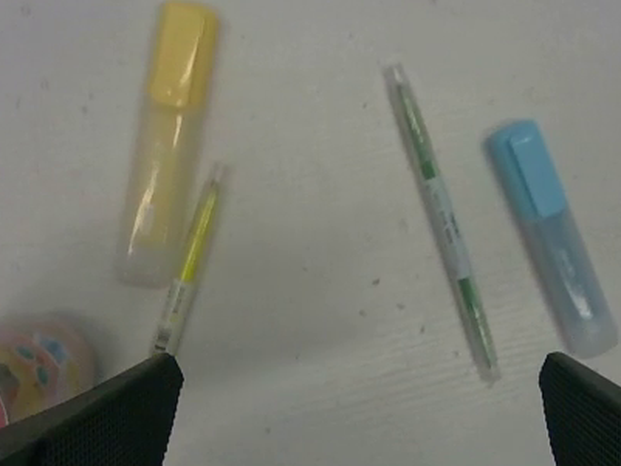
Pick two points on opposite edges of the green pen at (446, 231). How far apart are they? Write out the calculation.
Physical size: about 15.5 cm
Opposite edges: (392, 65), (495, 379)
Apparent size = sqrt((495 - 392)^2 + (379 - 65)^2) = 330 px
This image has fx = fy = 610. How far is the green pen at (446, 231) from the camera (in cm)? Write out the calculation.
Depth = focal length * physical size / apparent size = 610 * 15.5 / 330 = 28.7 cm
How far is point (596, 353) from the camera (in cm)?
30.3
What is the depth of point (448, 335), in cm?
28.8
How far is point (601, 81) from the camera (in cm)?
29.3
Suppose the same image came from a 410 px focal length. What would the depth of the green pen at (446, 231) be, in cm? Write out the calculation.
Depth = focal length * physical size / apparent size = 410 * 15.5 / 330 = 19.3 cm
